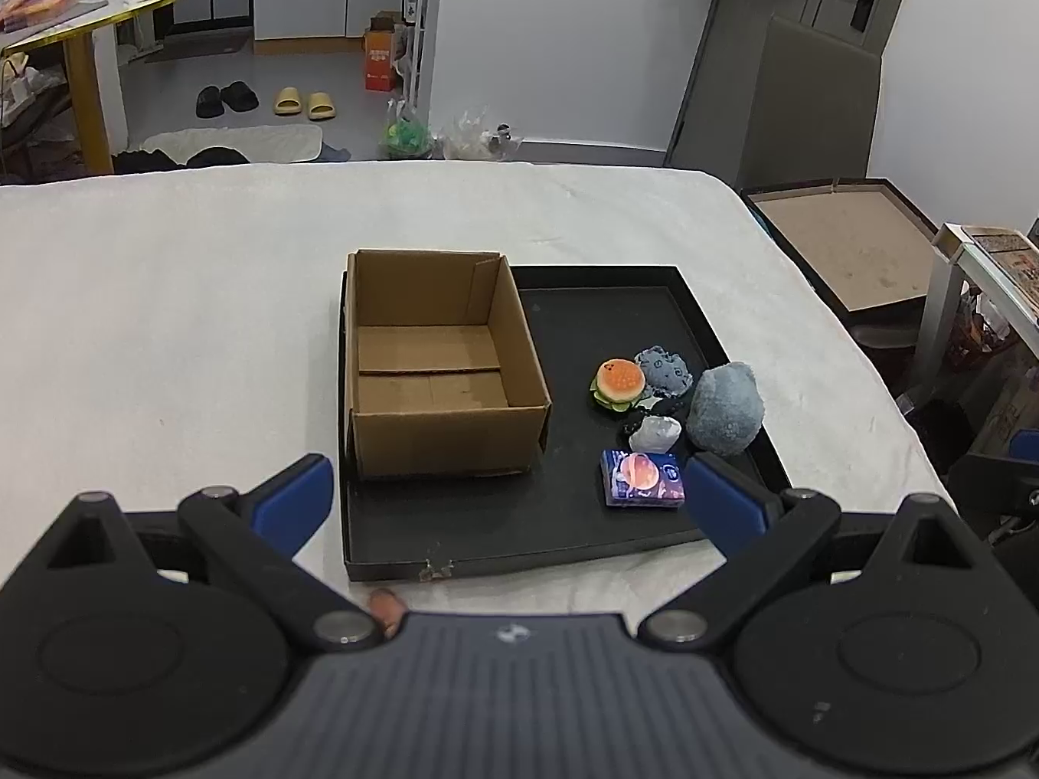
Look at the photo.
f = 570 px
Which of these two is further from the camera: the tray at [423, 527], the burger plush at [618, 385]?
burger plush

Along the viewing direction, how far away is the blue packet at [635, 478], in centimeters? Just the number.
46.3

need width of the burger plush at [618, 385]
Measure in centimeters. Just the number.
4.8

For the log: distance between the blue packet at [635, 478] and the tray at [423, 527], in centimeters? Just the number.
18.0

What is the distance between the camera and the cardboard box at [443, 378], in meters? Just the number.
0.532

